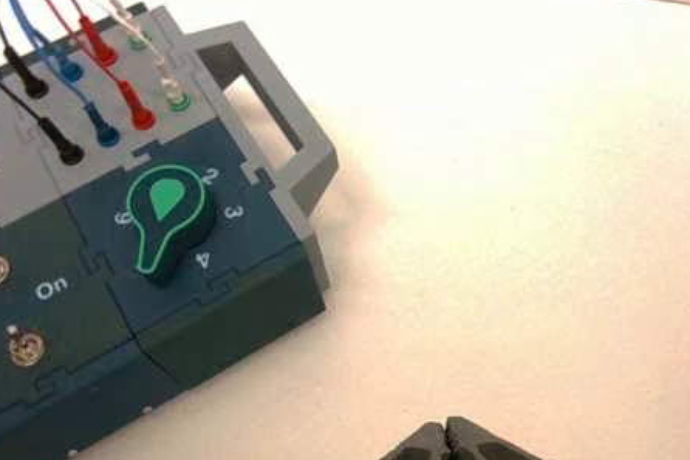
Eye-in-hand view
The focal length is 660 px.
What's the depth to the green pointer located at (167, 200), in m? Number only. 0.345
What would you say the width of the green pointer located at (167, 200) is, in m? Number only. 0.040
